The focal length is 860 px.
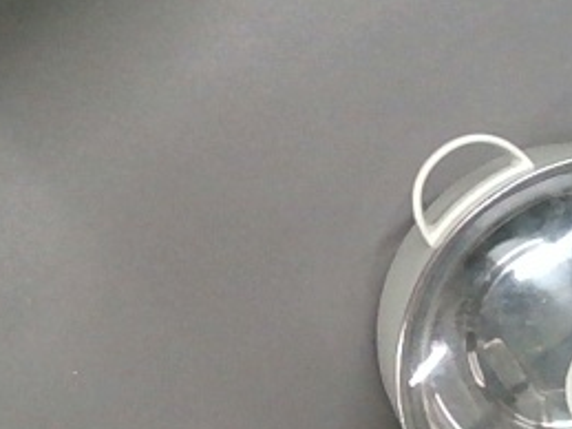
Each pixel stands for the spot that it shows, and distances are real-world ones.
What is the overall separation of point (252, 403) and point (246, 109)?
0.208 m

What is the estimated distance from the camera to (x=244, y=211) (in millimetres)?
599

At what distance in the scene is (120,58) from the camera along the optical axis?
0.596 metres

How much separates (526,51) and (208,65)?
0.214 meters

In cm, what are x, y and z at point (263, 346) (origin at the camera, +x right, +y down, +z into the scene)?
(-1.6, 9.5, 60.5)

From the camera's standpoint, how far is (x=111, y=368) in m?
0.609

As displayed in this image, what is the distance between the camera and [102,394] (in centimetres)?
61.0

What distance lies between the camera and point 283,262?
23.66 inches

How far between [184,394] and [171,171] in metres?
0.160

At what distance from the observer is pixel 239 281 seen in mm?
603

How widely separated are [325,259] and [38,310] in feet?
0.686

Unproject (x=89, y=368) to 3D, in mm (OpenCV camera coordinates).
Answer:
(-143, 112, 609)

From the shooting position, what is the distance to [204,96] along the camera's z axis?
595mm

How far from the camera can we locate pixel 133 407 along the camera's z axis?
2.002 ft

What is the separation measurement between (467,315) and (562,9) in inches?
8.36

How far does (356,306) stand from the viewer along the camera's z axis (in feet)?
1.974

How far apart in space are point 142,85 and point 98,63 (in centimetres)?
3.4

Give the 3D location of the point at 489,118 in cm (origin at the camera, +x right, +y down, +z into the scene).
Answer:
(13.7, -6.4, 59.1)
